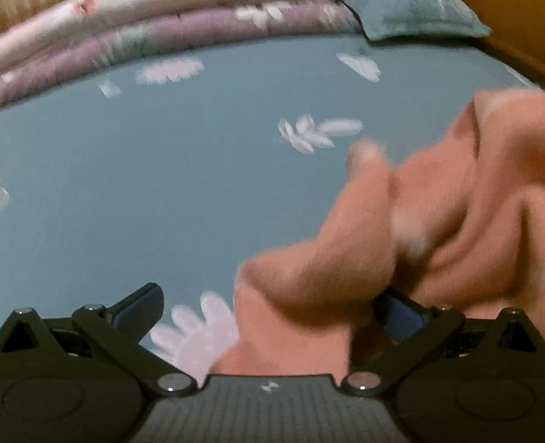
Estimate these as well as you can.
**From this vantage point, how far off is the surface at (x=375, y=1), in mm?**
653

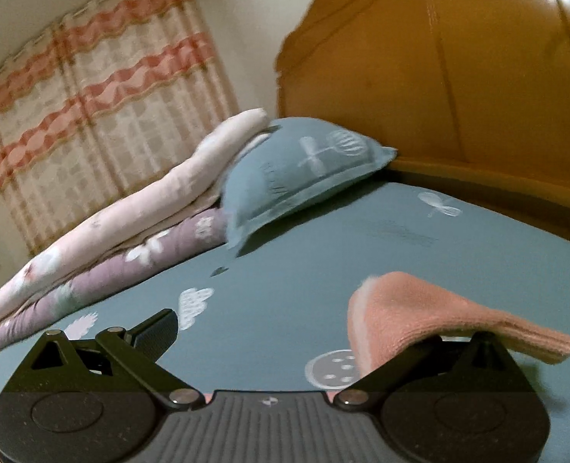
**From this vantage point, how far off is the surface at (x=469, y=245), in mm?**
346

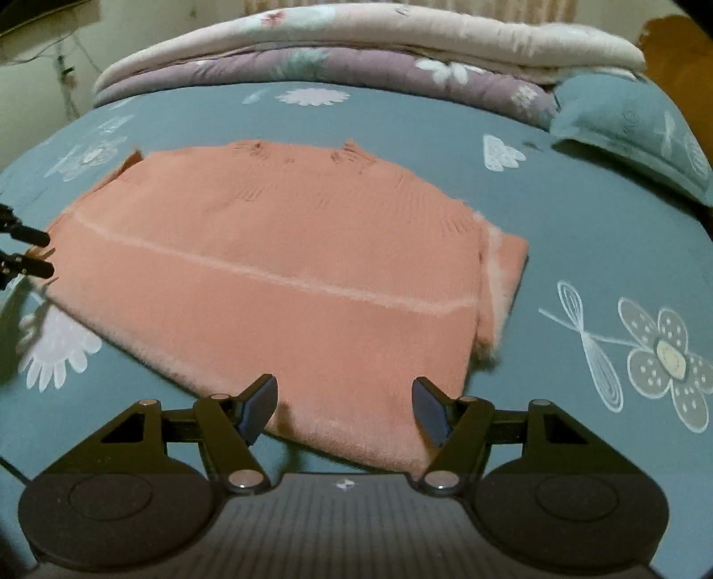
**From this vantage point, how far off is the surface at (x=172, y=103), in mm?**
649

